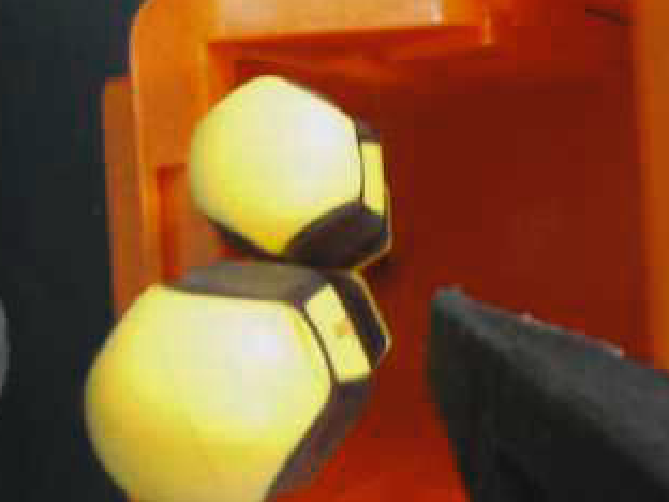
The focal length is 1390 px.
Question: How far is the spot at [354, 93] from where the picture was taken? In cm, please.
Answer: 31.1 centimetres.

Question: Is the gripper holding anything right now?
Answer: It doesn't appear to be holding anything

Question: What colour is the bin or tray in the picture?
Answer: Orange

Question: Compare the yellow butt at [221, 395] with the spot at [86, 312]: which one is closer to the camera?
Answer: The yellow butt at [221, 395].

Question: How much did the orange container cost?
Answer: I can't tell what the orange container cost from a photo.

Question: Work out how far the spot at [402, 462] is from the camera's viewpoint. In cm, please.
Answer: 29.9 centimetres.

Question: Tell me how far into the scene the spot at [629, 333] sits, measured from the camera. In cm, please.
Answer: 36.2 centimetres.

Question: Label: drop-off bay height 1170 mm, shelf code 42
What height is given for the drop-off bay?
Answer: The drop-off bay height is given as 1170 mm.

